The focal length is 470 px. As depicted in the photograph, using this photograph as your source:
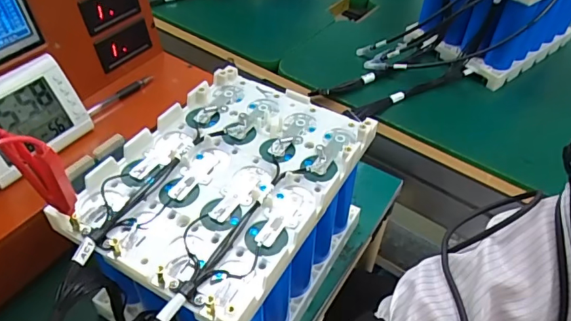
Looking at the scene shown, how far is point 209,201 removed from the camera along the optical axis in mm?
382

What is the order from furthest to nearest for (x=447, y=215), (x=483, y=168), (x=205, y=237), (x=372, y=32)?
1. (x=372, y=32)
2. (x=447, y=215)
3. (x=483, y=168)
4. (x=205, y=237)

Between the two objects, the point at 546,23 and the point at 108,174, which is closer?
the point at 108,174

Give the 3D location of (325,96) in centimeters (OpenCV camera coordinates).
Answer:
(5.6, -9.1, 66.0)

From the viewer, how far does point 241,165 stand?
0.41 metres

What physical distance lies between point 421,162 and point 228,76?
28.5cm

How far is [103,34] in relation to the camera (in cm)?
55.7

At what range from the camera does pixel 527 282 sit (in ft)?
1.11

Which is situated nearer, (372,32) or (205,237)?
(205,237)

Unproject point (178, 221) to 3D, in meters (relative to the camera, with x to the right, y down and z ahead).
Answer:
(-0.084, 0.047, 0.372)

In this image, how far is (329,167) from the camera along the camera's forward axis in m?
0.42

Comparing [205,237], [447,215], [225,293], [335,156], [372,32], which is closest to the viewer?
[225,293]

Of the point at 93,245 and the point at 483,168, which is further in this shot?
the point at 483,168

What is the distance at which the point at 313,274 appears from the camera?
483 millimetres

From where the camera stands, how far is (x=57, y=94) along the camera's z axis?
0.49 metres

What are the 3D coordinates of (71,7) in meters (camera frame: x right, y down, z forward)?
(-0.237, -0.169, 0.513)

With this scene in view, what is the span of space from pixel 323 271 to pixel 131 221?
0.21 meters

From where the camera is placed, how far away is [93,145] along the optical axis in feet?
1.80

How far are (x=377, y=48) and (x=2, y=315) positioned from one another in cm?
58.9

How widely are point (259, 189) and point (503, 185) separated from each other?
1.134 feet

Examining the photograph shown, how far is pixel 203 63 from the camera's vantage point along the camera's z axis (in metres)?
0.77

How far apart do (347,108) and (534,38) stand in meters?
0.33

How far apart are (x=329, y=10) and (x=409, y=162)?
38.0cm
